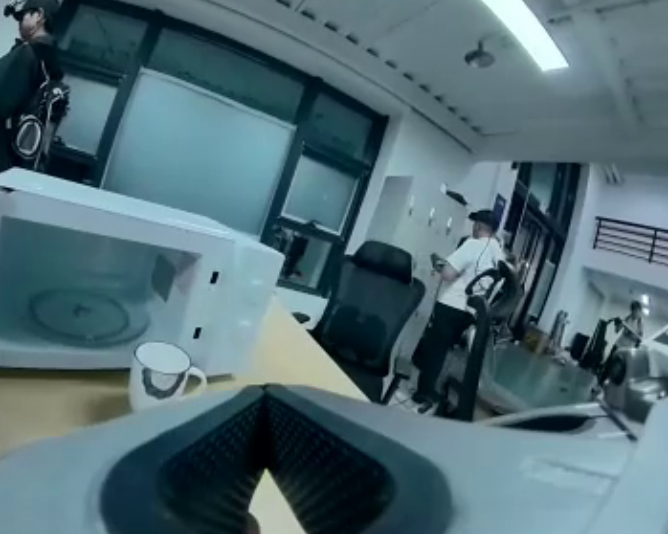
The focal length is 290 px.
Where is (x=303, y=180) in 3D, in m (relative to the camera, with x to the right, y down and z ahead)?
(-0.277, -0.841, 2.749)

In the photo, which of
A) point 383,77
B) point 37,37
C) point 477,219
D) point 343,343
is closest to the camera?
point 37,37

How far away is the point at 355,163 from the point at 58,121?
8.697ft

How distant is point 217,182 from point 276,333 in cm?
196.6

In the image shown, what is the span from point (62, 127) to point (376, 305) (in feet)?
8.811

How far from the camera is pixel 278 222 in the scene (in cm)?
268.3

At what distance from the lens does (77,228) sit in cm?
24.2

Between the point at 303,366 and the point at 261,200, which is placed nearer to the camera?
the point at 303,366

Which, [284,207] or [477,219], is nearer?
[477,219]

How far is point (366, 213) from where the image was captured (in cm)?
309.2

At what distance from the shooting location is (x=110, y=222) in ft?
0.888

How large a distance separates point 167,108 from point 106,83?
1.886 feet

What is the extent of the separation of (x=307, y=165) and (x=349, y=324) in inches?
68.90

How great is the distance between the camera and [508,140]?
324.6 centimetres

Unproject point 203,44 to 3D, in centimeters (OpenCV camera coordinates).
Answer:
(-102.6, -197.4, 194.6)

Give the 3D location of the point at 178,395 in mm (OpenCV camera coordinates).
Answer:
(-189, 170, 317)

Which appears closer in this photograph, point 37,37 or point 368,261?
point 37,37

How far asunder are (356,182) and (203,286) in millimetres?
2859

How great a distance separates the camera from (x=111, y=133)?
5.552 feet

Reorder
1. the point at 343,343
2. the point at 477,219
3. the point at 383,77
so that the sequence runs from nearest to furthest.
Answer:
the point at 343,343 → the point at 477,219 → the point at 383,77

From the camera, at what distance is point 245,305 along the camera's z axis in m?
0.456

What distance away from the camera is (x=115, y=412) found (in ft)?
0.915

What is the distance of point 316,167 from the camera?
9.156 ft
